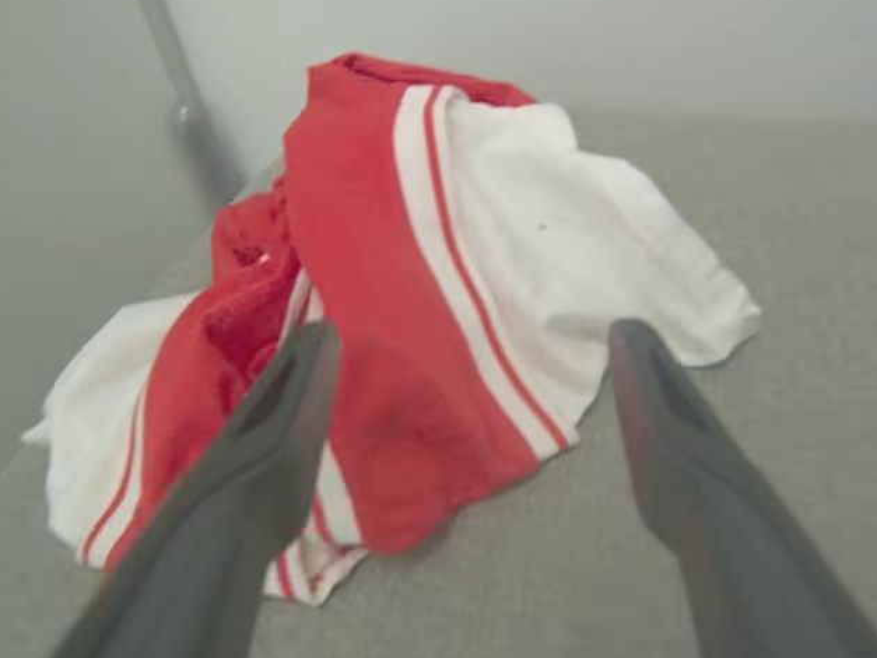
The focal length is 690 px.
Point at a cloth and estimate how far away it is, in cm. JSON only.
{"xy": [455, 235], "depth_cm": 23.8}
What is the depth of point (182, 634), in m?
0.06
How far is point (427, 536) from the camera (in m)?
0.20
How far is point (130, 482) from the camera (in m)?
0.21
